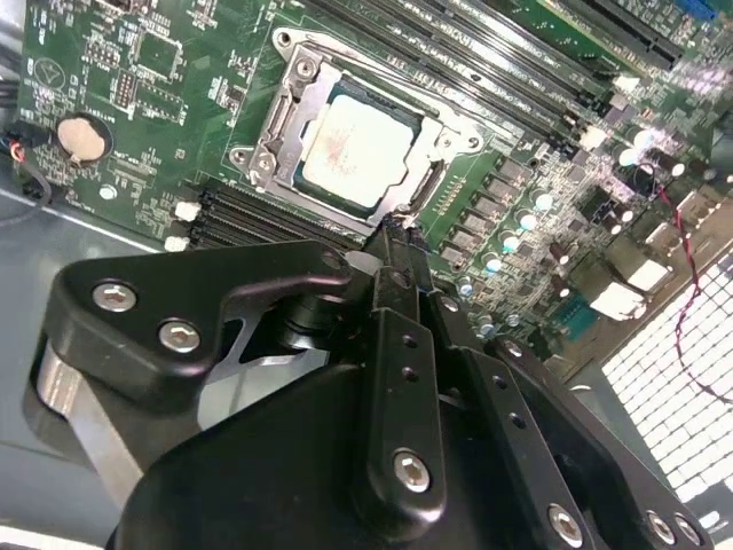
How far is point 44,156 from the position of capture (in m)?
0.212

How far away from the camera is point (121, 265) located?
3.00 inches

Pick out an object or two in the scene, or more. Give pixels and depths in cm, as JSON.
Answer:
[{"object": "thin silvery cpu cover", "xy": [432, 143], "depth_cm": 20.3}]

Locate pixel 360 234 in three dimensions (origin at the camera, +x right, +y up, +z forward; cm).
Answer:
(-0.2, 2.0, 23.7)

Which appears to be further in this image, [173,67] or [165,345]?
[173,67]

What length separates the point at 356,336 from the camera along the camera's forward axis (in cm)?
10.4

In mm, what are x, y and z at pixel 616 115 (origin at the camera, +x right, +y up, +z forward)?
(105, 65, 187)

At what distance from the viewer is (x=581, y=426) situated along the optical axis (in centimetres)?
9.5

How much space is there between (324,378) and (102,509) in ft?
0.327

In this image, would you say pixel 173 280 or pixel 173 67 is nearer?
pixel 173 280

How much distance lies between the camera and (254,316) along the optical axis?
0.094 m

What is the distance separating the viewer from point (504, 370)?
0.323 ft

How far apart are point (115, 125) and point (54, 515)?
0.159 metres

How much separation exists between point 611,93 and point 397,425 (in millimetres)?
183

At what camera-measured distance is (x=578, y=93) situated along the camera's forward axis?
19.4cm

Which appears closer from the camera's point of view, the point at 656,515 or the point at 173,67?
the point at 656,515

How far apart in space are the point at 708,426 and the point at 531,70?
0.162m

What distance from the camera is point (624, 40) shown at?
7.21 inches
